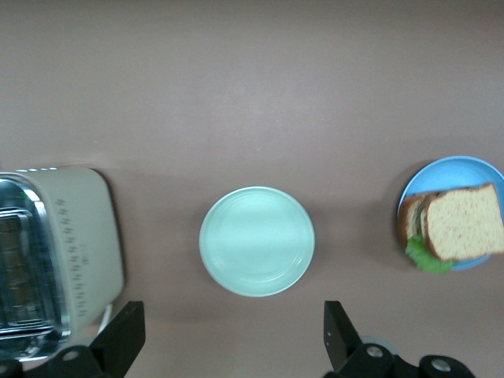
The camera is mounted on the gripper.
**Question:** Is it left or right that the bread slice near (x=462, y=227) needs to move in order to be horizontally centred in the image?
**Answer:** left

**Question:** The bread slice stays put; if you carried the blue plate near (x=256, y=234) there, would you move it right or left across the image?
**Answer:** right

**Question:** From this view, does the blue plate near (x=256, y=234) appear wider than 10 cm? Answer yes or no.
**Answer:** yes

